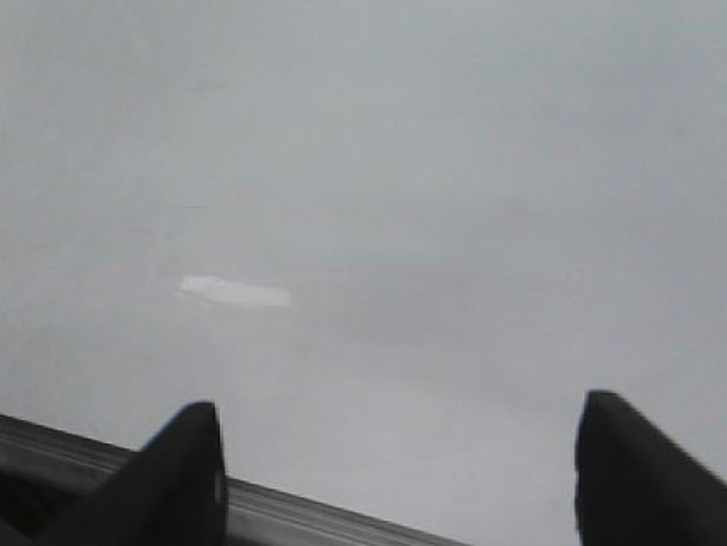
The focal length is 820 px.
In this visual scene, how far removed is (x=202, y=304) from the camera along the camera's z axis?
0.289m

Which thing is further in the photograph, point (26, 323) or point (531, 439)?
point (26, 323)

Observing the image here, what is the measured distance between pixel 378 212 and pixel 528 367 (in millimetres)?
66

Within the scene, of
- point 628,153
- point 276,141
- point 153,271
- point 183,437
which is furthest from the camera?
point 153,271

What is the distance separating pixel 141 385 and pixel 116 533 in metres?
0.227

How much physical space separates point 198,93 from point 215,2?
0.031 meters

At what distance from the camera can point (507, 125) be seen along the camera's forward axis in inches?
9.32

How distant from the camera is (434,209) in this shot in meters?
0.249

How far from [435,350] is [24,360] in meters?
0.167

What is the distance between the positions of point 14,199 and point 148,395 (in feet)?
0.307

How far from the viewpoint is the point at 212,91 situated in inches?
10.99

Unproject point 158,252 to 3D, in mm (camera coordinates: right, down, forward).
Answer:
(-72, -7, 294)

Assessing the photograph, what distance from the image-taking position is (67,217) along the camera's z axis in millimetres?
311

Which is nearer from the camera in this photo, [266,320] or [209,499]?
[209,499]

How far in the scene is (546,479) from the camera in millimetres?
245

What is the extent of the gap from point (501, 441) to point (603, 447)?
150 mm

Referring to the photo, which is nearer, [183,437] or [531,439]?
[183,437]

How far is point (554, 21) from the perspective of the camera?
0.228 metres

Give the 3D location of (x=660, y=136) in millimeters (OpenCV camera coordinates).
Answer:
(81, -37, 219)

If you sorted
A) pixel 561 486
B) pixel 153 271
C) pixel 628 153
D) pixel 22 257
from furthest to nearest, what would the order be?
pixel 22 257
pixel 153 271
pixel 561 486
pixel 628 153

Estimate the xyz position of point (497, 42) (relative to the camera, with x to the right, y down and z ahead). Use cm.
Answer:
(3.9, -6.7, 23.5)

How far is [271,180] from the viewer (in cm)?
27.3

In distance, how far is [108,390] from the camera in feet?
1.011
